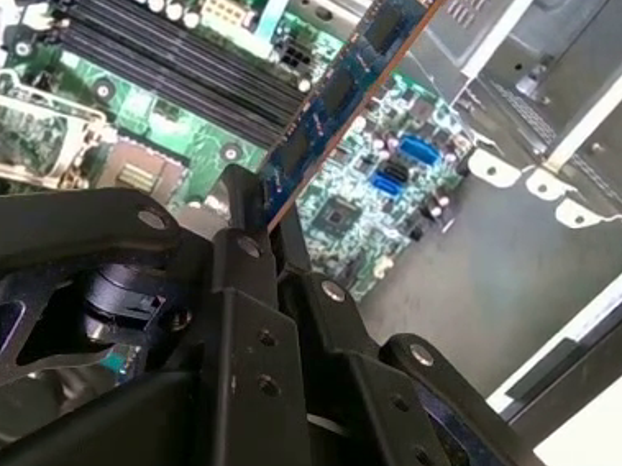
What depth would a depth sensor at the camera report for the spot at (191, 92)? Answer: 32.2 cm or so.
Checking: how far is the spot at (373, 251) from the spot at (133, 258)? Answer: It's about 29.3 cm.
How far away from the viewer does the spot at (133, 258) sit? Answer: Its depth is about 10.4 cm.
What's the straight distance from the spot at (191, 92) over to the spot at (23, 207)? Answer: I'd say 23.8 cm.
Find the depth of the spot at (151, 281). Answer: 10.9 cm, roughly.
